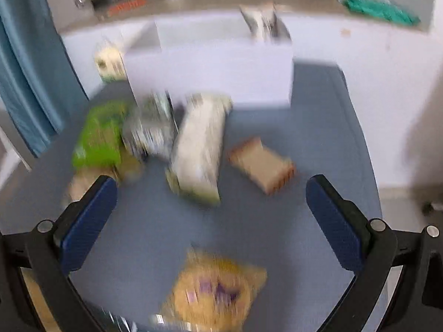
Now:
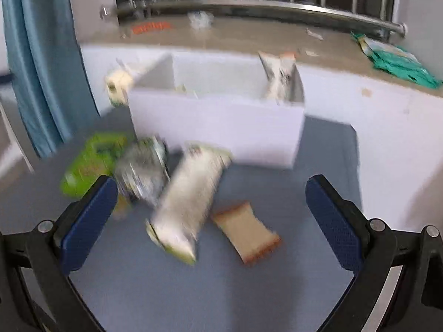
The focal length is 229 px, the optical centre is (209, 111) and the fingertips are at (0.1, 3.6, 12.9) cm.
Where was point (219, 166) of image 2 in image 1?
[222, 110]
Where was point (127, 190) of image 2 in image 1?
[137, 148]
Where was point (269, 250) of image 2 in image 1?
[288, 176]
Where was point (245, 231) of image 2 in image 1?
[261, 162]
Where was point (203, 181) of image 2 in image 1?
[211, 126]
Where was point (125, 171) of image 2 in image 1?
[134, 128]
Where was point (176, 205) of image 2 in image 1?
[189, 152]
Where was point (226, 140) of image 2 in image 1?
[224, 85]
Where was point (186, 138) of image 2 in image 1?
[186, 91]
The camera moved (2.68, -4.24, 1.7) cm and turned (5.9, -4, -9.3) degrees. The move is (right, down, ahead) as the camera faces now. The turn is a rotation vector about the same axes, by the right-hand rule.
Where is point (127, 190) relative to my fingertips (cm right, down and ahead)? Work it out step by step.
Same point in image 1: (137, 148)
Lens distortion: too large to triangulate
Estimated depth ≈ 29.8 cm
Right of the camera ≈ -11.7 cm
Down from the camera ≈ 11.2 cm
Offset = (right, down, depth) − fingertips = (-11.7, 11.2, 29.8) − (0.1, 3.6, 12.9) = (-11.8, 7.6, 16.9) cm
If I closed now, would that point be between the fingertips? no
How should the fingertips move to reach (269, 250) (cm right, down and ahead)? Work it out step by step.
Same point in image 1: (288, 176)
Lens distortion: too large to triangulate
Estimated depth ≈ 23.3 cm
Right of the camera ≈ 7.3 cm
Down from the camera ≈ 16.7 cm
Offset = (right, down, depth) − fingertips = (7.3, 16.7, 23.3) − (0.1, 3.6, 12.9) = (7.2, 13.1, 10.4) cm
If I closed now, would that point be between the fingertips? no
